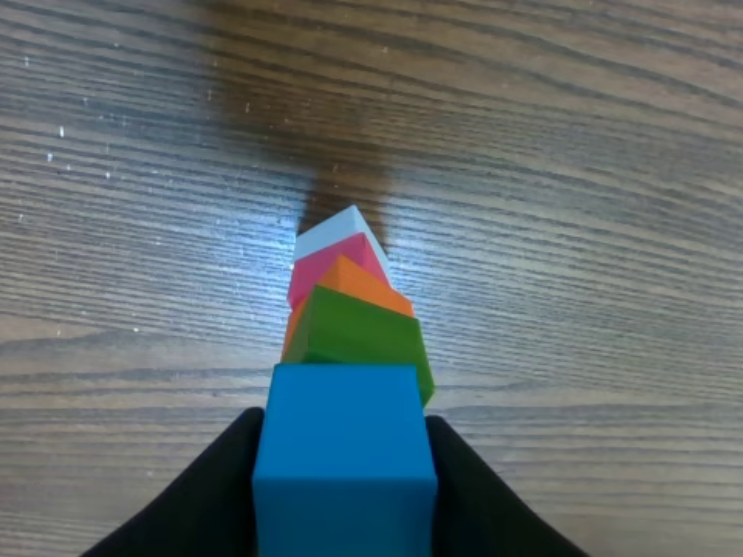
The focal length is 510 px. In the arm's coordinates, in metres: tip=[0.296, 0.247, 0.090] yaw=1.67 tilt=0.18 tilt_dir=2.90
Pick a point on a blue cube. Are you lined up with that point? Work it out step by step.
Blue cube: pixel (345, 454)
Going straight down, the gripper lands at: (344, 433)
Offset right in the picture ≈ 0.001 m
Offset up in the picture ≈ 0.008 m (measured parallel to the ground, though from here the point appears below the landing spot)
Picture right, in the arm's axes = (cos(yaw), sin(yaw)) = (cos(1.67), sin(1.67)) = (-0.099, 0.995)
Picture up, in the arm's axes = (-sin(yaw), cos(yaw)) = (-0.995, -0.099)
Move = offset right × picture right + offset up × picture up = 0.001 × (-0.099, 0.995) + 0.008 × (-0.995, -0.099) = (-0.008, 0.000) m
Goal = tip + move = (0.296, 0.247) + (-0.008, 0.000) = (0.288, 0.247) m
Distance to move = √((-0.008)² + 0.000²) = 0.008 m
Lined up (within 0.02 m)? 0.008 < 0.02, so yes
